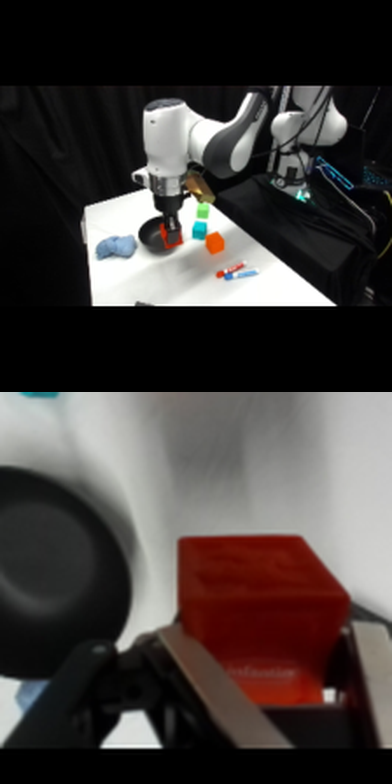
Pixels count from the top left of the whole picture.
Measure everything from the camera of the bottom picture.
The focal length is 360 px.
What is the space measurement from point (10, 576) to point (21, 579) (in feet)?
0.04

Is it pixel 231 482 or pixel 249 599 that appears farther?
pixel 231 482

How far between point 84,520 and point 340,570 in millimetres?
229

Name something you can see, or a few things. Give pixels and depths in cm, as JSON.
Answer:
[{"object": "red cube", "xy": [258, 608], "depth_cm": 11.2}, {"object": "black bowl", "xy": [10, 573], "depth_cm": 31.4}]

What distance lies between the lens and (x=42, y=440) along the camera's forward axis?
26.9cm

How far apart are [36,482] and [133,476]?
75 millimetres

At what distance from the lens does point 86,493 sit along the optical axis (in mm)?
288

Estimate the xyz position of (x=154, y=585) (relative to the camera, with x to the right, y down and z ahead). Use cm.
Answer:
(-3.8, -0.3, 32.7)

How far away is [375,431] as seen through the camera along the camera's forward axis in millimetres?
278

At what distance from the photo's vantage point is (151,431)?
0.27 m

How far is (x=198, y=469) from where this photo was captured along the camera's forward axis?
11.19 inches

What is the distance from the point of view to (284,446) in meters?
0.28

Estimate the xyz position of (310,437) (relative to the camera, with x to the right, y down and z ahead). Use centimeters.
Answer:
(8.9, -11.7, 27.7)

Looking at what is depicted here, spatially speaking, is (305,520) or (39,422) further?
(305,520)

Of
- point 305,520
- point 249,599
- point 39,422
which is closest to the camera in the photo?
point 249,599

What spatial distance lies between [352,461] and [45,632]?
300 millimetres

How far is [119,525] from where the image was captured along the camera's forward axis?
11.86 inches

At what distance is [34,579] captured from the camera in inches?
12.51
